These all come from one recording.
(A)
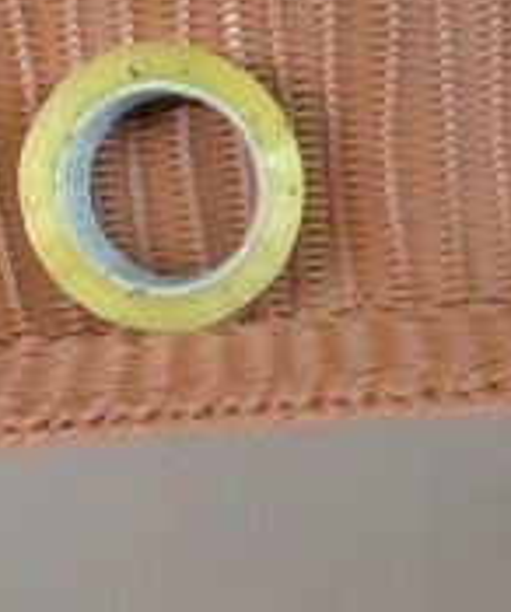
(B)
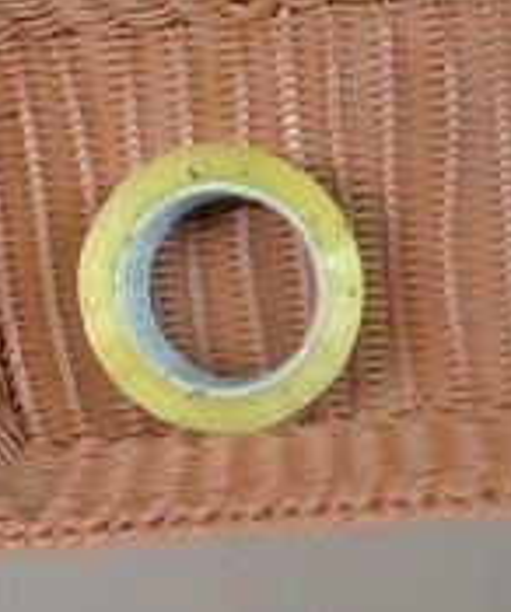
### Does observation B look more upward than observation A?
yes

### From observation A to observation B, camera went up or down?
up

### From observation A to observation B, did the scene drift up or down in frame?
down

